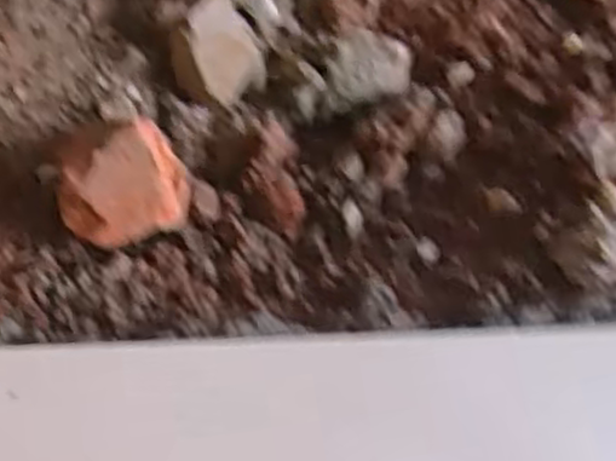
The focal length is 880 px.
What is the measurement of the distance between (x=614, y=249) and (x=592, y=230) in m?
0.018

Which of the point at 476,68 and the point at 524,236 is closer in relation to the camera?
the point at 524,236

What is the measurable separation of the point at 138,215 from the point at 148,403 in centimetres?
14.9

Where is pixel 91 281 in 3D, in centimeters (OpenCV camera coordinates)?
(-13.1, 3.1, 52.2)

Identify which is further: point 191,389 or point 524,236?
point 524,236

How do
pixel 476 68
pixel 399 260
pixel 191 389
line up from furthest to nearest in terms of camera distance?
pixel 476 68 > pixel 399 260 > pixel 191 389

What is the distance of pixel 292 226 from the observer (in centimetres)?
59.3

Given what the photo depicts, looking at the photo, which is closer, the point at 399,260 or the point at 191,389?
the point at 191,389

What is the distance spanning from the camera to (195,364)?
428mm

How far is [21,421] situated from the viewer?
39.4 cm

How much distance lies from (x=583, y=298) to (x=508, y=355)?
10.2 cm

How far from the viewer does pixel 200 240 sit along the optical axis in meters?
0.565

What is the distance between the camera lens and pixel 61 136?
563mm

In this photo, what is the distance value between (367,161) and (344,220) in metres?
0.047

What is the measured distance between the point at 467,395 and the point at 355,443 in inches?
2.61

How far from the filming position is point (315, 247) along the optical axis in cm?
59.0

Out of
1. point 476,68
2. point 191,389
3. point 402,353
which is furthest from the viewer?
point 476,68

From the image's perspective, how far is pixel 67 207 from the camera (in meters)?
0.529

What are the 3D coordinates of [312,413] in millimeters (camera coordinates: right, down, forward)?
(1, 89, 437)

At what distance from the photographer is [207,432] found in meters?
0.417

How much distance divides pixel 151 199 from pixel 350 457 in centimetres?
19.6

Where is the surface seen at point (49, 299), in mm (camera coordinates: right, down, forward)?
(-153, 41, 505)

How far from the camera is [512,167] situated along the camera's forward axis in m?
0.615
